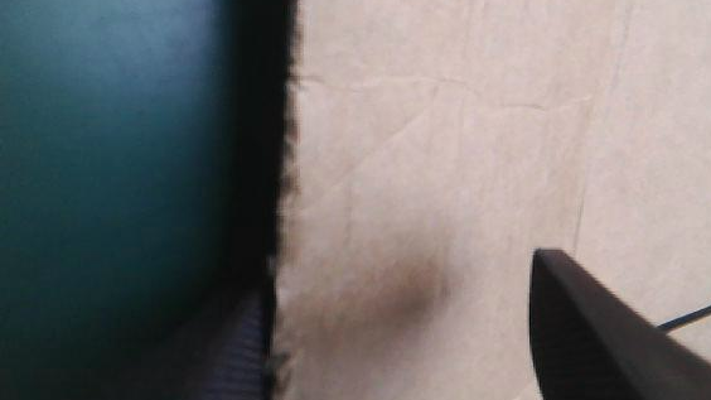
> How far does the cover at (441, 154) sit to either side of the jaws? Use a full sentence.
Laterally, the cover at (441, 154) lies away from the gripper tips by 8 mm right.
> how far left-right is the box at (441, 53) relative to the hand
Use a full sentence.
Taken left-right from the claw, the box at (441, 53) is located 7 mm right.
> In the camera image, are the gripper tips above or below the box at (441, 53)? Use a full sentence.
In the camera image, the gripper tips are below the box at (441, 53).
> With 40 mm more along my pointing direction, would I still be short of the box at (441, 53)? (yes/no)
no
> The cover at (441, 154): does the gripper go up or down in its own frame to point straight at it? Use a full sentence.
For pointing at the cover at (441, 154), the required vertical shift in gripper coordinates is up.
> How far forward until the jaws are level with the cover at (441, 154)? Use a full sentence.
The cover at (441, 154) lies ahead of the gripper tips, along the gripper axis, by 18 mm.
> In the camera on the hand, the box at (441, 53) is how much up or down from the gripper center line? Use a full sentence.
For the arm to point straight at the box at (441, 53), its up/down shift in the gripper's own frame is 44 mm up.
